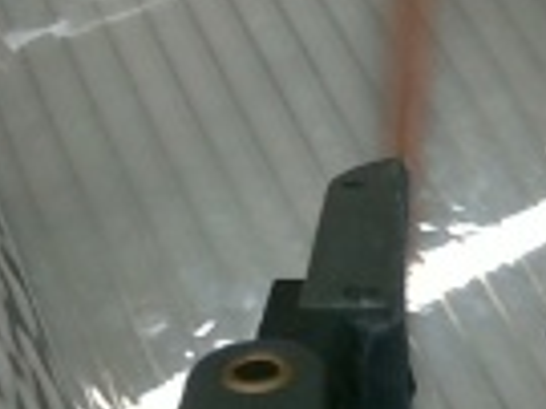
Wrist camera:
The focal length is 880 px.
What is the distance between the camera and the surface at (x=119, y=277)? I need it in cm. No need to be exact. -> 20
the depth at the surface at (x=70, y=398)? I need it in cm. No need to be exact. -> 19
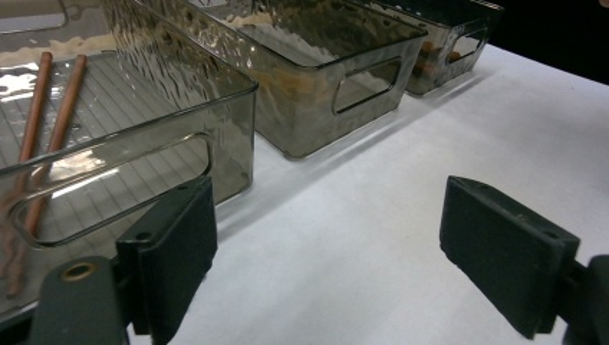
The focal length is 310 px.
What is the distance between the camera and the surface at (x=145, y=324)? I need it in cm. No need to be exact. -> 7
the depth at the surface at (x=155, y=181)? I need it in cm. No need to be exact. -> 21
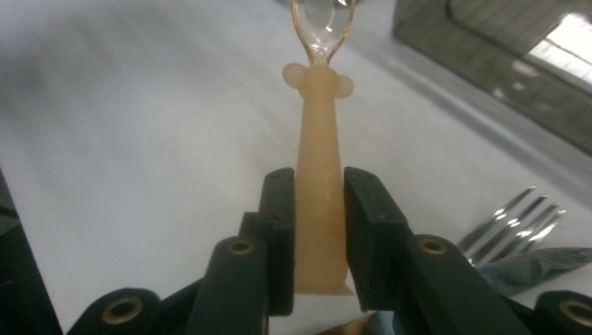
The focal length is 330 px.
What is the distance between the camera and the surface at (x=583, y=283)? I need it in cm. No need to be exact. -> 14
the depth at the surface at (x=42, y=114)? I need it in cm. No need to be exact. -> 21
